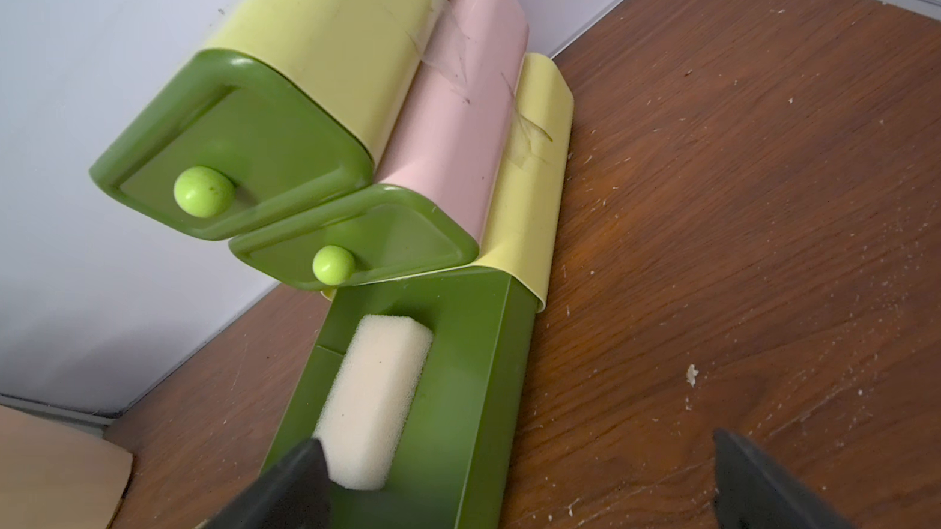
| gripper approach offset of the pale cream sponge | 16.7 cm. |
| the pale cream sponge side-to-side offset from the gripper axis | Left by 10.2 cm. |
